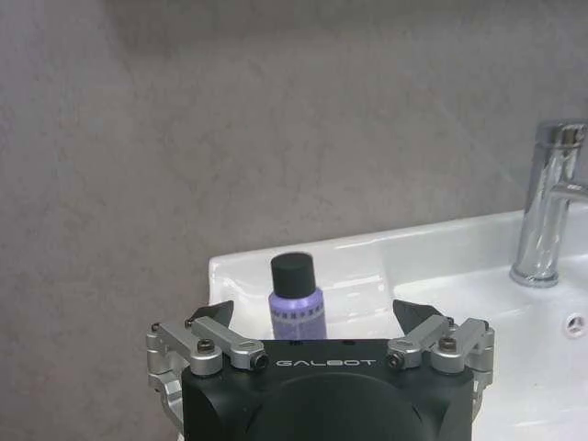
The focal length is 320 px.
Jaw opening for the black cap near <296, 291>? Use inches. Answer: About 1.3 in.
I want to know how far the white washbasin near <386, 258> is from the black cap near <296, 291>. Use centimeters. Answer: About 18.1 cm.
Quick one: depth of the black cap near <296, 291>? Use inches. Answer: About 9.8 in.
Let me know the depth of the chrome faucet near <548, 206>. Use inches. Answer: About 13.9 in.
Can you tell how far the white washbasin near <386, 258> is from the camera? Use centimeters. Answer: About 38.9 cm.
